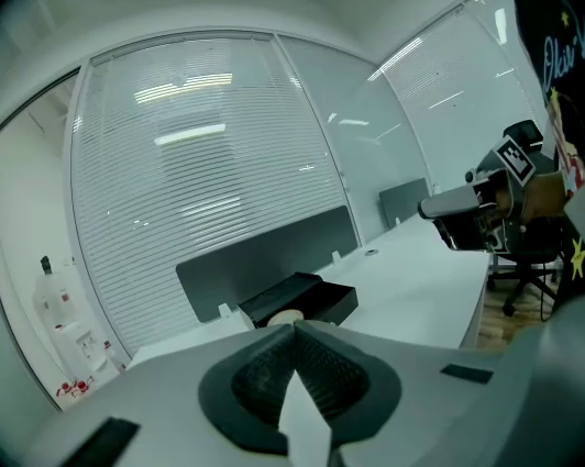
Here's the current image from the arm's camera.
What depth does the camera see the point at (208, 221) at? 57.9 centimeters
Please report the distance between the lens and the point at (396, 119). 118.7 centimeters
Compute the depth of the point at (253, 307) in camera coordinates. 43.3 centimeters
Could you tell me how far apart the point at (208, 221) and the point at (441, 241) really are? 91.0 centimeters
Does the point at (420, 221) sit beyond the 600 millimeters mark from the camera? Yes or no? yes
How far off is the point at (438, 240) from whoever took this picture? 55.4 centimeters
